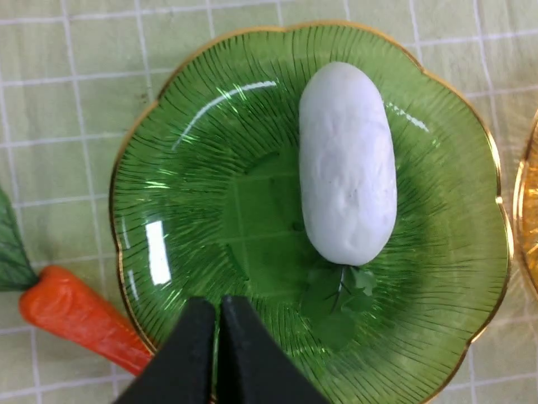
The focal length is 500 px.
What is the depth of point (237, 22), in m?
0.351
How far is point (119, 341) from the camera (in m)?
0.299
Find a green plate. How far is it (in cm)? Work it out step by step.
Position in the image: (194, 185)
Endpoints: (120, 150), (509, 261)
Apparent size = √((509 − 120)² + (261 − 150)²) = 405 px
Real size ≈ 24.7 cm
Distance = focal length × real size ÷ apparent size = 500 × 24.7 ÷ 405 = 30.5 cm
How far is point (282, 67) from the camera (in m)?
0.321
